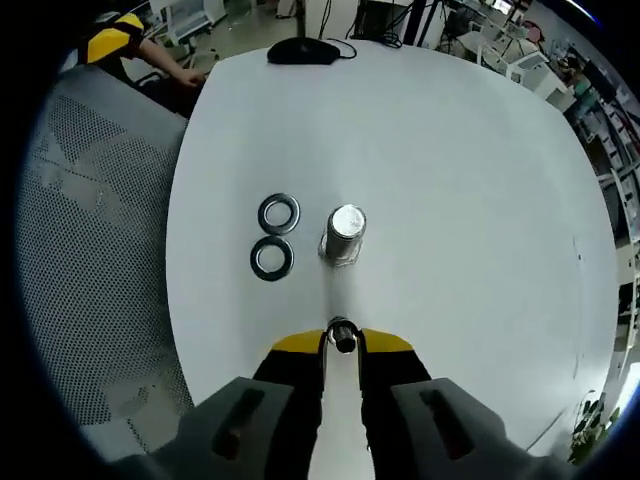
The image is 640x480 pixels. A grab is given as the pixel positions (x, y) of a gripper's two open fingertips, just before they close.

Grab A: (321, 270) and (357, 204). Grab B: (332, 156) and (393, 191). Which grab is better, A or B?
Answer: A

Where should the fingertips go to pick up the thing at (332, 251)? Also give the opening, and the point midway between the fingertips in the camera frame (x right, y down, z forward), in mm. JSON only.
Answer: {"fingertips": [[325, 218], [364, 254]], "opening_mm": 33, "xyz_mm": [6, -2, 130]}

